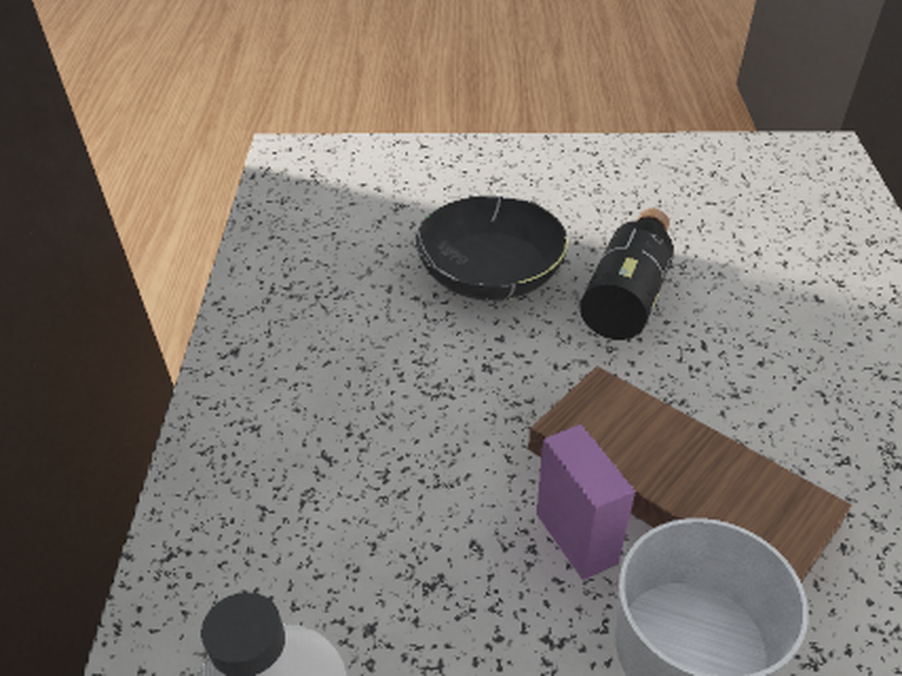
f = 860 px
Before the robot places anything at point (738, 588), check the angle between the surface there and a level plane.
83°

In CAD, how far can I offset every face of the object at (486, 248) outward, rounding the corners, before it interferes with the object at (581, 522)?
0.202 metres

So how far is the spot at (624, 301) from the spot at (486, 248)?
0.169 metres

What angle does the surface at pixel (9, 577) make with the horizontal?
90°

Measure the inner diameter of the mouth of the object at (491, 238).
0.132 metres

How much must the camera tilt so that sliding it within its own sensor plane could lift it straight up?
42°

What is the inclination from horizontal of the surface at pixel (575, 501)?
89°

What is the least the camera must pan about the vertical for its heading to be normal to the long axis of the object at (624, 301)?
67°

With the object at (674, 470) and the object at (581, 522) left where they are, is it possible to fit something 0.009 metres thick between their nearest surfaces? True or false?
true

